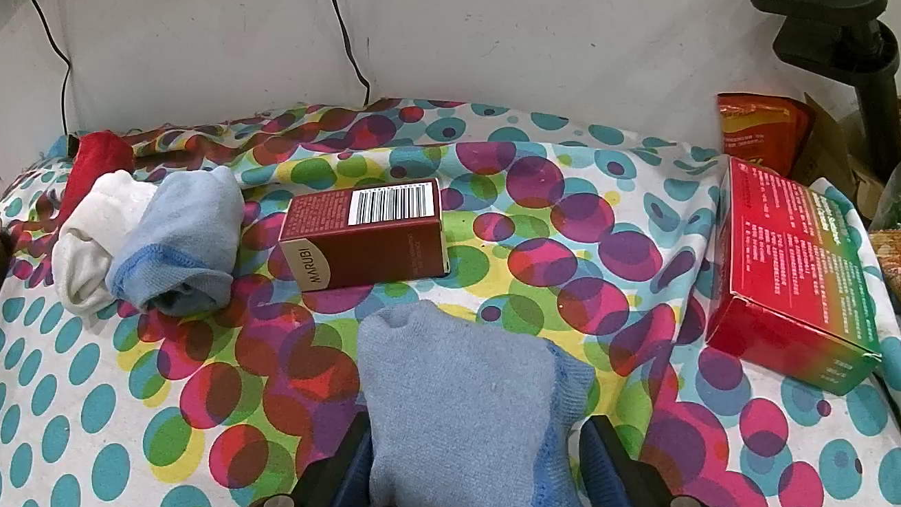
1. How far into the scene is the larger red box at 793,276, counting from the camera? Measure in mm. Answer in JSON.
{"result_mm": 129}
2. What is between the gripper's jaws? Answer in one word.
Sock
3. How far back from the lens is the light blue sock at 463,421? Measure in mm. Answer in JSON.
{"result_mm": 92}
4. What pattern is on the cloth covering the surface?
Colourful overlapping dots
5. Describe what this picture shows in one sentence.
A gripper is at a light blue sock on a colourful cloth, with more rolled socks on the left and two reddish boxes nearby.
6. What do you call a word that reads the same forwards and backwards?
A palindrome
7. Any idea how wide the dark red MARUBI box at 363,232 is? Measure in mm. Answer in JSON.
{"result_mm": 38}
